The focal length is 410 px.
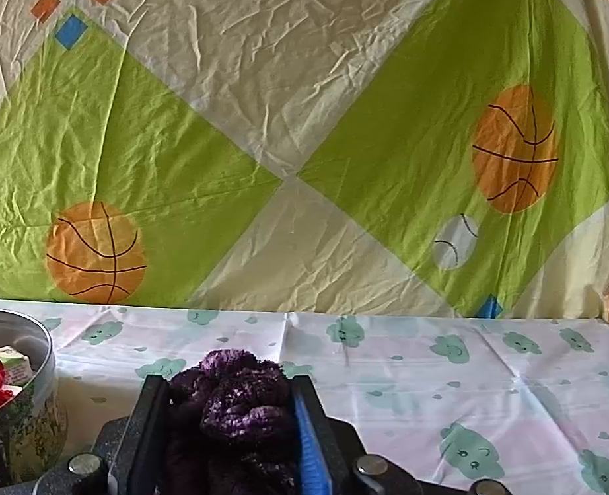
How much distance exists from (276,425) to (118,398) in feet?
0.855

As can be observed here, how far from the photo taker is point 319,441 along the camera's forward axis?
0.085m

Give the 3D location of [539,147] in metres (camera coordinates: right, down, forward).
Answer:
(0.309, -0.132, 0.451)

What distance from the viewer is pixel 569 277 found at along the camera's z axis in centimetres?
48.3

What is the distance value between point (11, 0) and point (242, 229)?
46.4 cm

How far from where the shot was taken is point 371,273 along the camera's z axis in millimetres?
500

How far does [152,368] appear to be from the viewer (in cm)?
35.3

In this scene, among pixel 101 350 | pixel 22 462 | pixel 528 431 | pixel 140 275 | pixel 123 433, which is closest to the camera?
pixel 123 433

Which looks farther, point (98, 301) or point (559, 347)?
point (98, 301)

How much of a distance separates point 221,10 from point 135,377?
0.403 meters

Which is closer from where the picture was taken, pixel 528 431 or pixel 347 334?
pixel 528 431

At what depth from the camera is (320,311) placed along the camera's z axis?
51.3 cm

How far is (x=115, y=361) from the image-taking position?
0.362 meters

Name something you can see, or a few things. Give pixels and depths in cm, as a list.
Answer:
- table (516,421): 27.7 cm
- purple scrunchie (230,454): 9.4 cm

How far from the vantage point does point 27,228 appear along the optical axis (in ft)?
1.475

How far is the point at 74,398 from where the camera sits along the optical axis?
0.286m

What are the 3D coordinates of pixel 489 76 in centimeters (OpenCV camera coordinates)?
(23.7, -21.1, 43.6)

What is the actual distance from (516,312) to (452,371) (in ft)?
0.665
